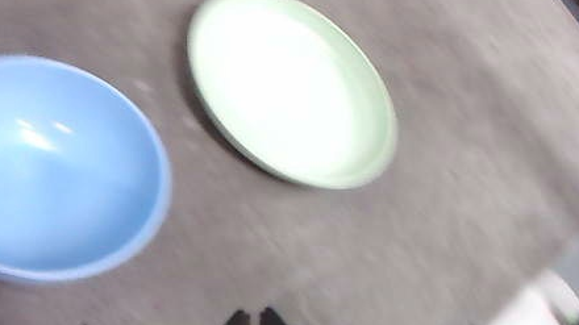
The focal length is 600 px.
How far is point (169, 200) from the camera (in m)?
0.413
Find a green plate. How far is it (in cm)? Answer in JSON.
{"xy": [288, 87], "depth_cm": 52.5}
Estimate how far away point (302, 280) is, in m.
0.435
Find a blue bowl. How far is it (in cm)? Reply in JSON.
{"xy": [33, 170], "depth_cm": 36.6}
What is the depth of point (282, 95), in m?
0.516
